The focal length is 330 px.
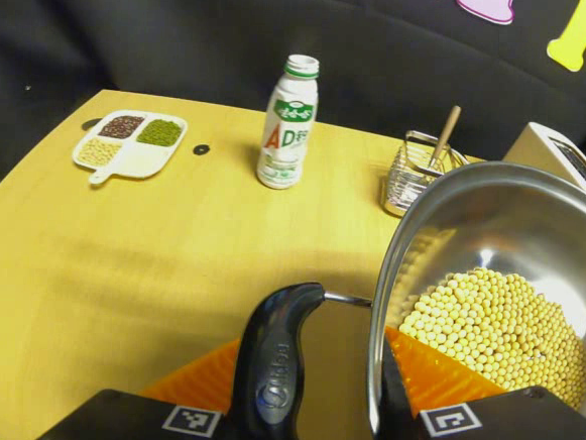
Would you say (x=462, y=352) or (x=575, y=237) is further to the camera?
(x=575, y=237)

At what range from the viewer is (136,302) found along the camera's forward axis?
0.30 meters

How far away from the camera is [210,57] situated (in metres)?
0.55

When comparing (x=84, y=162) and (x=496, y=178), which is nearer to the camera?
(x=496, y=178)

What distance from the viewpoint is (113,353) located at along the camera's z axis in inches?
9.84

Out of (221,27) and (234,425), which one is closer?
(234,425)

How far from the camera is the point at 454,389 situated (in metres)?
0.08

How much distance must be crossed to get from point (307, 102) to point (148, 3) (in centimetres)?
43.6

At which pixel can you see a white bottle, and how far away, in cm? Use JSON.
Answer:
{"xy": [288, 122], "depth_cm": 36.8}

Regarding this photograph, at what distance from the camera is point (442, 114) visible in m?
0.62

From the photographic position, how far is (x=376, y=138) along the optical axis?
60.5 centimetres

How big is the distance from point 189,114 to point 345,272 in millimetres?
433

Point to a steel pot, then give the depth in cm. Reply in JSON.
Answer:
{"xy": [535, 239], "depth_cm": 20.3}

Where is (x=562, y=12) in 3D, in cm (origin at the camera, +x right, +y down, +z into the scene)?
(59.3, -50.5, 37.0)

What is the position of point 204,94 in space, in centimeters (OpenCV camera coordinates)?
(-19.0, -28.9, 60.4)

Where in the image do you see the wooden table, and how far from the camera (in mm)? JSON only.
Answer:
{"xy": [80, 291], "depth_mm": 284}

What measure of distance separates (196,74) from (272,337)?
0.63m

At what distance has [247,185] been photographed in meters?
0.45

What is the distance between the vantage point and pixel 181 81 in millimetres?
576

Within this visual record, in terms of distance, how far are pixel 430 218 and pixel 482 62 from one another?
60.9cm
